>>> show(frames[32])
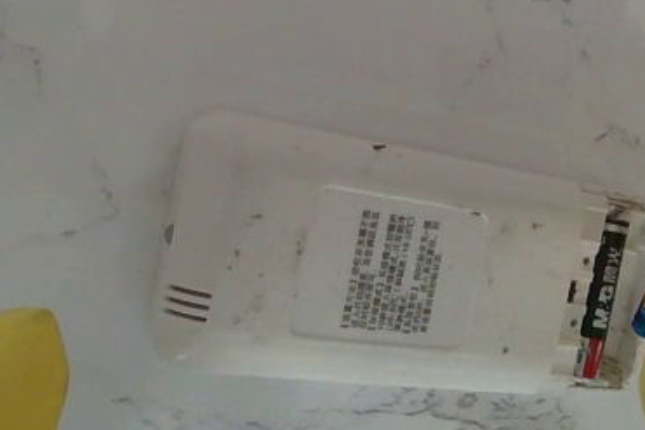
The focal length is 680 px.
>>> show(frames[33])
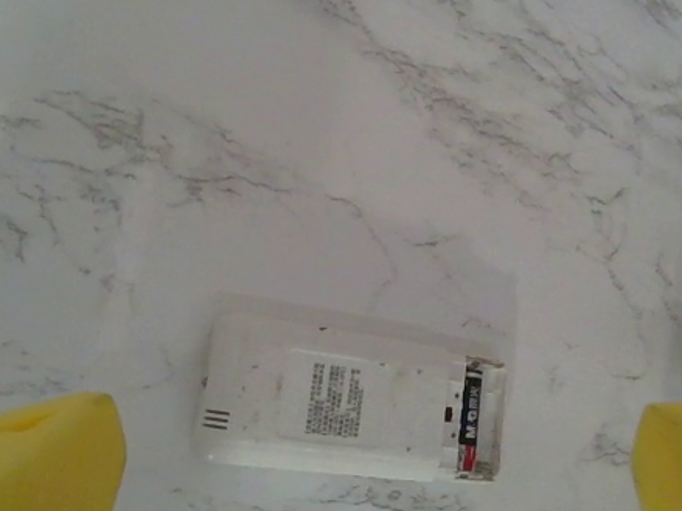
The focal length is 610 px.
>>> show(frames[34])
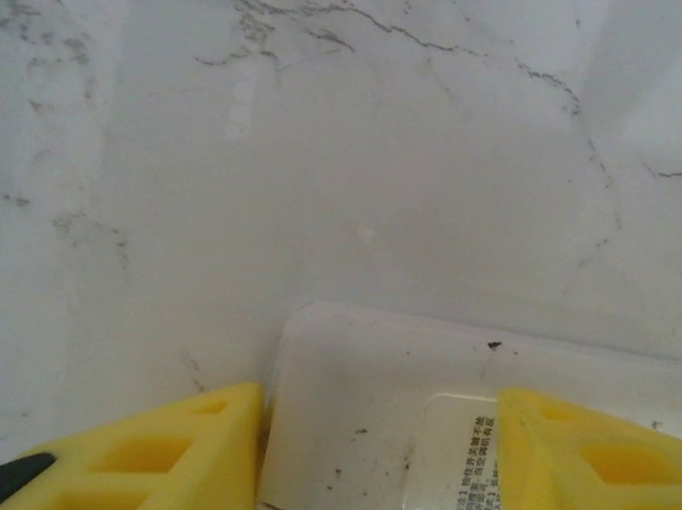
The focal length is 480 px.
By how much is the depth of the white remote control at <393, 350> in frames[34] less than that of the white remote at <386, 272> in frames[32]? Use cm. 6.0
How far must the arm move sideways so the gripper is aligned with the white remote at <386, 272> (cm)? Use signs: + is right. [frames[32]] 0.6
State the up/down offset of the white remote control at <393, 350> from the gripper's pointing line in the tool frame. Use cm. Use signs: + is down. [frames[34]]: -1.7
